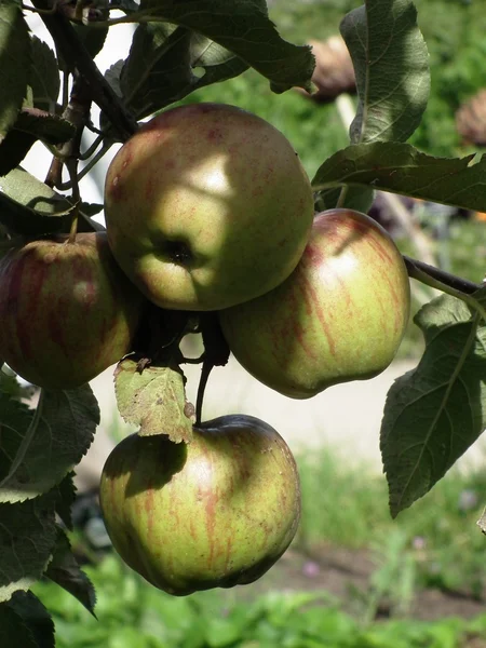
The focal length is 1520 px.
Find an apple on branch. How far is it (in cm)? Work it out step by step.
Position in the image: (206, 207)
Endpoints: (118, 261), (295, 153)
Size in the image = √((295 − 118)² + (261 − 153)²) = 207 px
Real size ≈ 7.2 cm
Depth = focal length × real size / size in the image = 1520 × 7.2 / 207 = 52.9 cm
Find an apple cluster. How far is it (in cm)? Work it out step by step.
Position in the image: (273, 320)
Endpoints: (213, 583), (256, 117)
Size in the image = √((256 − 213)² + (583 − 117)²) = 468 px
Real size ≈ 17.5 cm
Depth = focal length × real size / size in the image = 1520 × 17.5 / 468 = 56.8 cm
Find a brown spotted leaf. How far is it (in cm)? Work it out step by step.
Position in the image: (154, 400)
Endpoints: (118, 365), (191, 435)
Size in the image = √((191 − 118)² + (435 − 365)²) = 101 px
Real size ≈ 3.7 cm
Depth = focal length × real size / size in the image = 1520 × 3.7 / 101 = 55.7 cm
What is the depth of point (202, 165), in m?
0.53
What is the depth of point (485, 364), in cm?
63.8
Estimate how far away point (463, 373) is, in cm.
63.3
